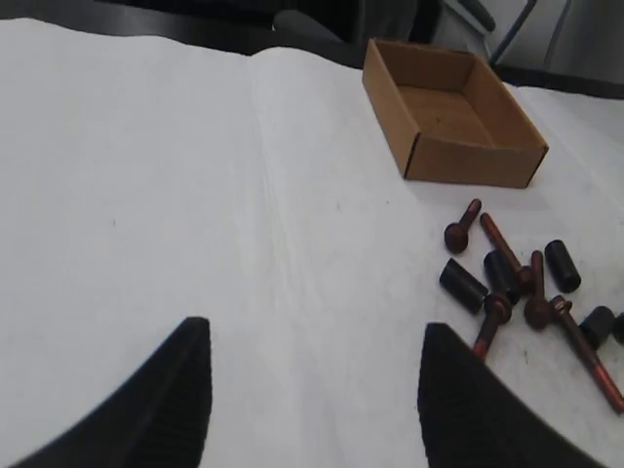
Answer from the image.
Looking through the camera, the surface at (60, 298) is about 0.248 m away.
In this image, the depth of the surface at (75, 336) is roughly 0.233 m.
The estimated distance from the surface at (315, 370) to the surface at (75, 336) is 0.117 m.
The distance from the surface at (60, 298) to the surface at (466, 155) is 0.292 m.
